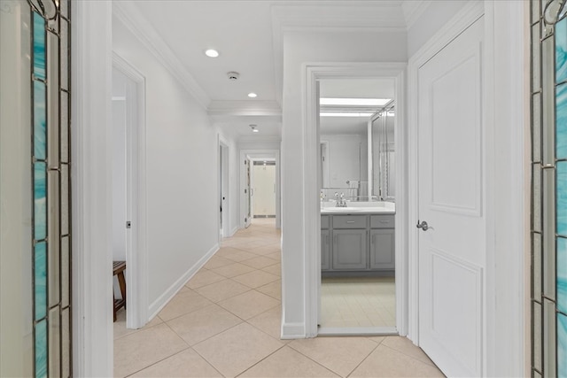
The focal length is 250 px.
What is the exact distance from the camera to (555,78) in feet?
2.01

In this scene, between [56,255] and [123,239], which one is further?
[123,239]

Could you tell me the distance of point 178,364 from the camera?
64.2 inches

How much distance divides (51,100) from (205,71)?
2.73 meters

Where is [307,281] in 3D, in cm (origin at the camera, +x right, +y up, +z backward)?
(18, -69, -188)

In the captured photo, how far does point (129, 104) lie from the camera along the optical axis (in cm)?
211

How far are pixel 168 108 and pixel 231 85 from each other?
104 cm

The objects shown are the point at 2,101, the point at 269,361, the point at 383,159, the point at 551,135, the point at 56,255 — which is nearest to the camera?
the point at 2,101

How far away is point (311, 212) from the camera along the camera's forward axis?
1883 millimetres

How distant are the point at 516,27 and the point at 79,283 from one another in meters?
1.24

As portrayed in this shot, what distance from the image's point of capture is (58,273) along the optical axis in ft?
1.66

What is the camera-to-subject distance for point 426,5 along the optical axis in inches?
64.6

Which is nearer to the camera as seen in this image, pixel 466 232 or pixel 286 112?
pixel 466 232

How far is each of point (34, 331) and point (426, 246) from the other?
6.16 ft

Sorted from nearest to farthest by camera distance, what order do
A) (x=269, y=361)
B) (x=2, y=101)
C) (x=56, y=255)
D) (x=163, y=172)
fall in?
1. (x=2, y=101)
2. (x=56, y=255)
3. (x=269, y=361)
4. (x=163, y=172)

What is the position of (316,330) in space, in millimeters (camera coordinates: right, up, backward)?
(251, -1073, -1913)

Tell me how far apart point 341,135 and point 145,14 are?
2979mm

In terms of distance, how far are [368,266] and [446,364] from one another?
1597 millimetres

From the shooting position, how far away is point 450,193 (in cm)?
147

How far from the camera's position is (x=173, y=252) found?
106 inches

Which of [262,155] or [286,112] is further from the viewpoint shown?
[262,155]

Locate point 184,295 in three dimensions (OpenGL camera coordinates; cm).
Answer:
(-105, -113, -269)

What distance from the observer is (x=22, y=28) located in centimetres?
44
